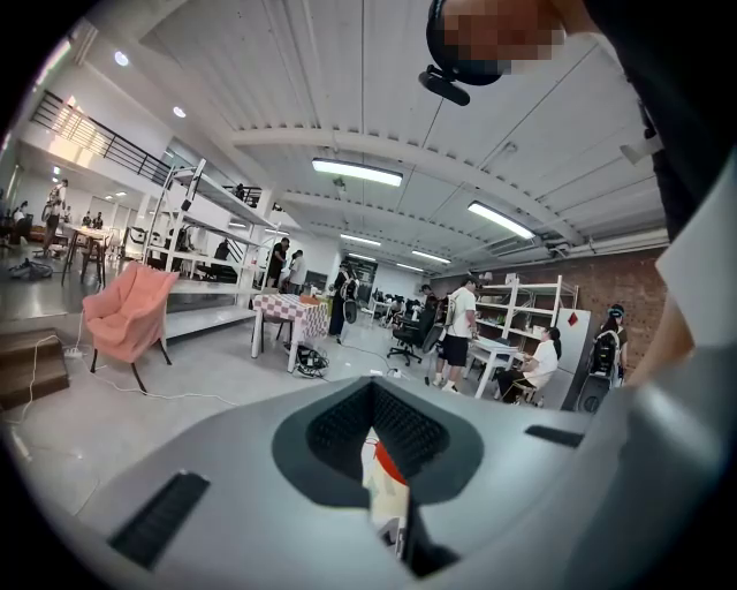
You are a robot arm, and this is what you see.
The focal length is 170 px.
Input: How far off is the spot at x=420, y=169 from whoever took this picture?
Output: ~200.5 centimeters
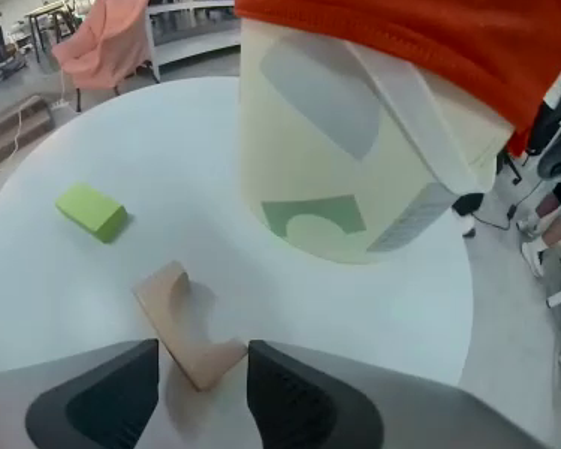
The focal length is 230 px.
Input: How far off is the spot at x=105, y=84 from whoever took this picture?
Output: ~107.5 centimeters
